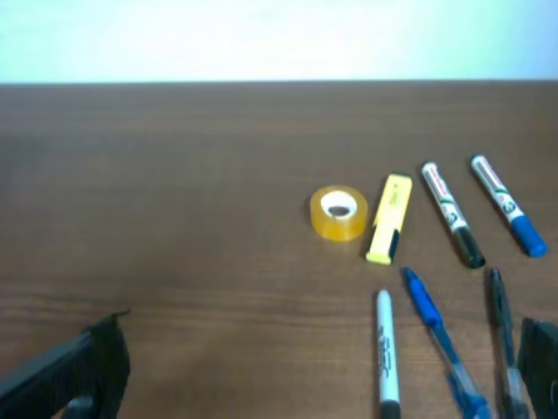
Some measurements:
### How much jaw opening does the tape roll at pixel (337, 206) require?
~52 mm

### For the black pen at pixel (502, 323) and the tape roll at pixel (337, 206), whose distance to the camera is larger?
The tape roll

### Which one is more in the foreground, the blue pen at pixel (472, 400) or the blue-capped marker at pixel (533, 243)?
The blue pen

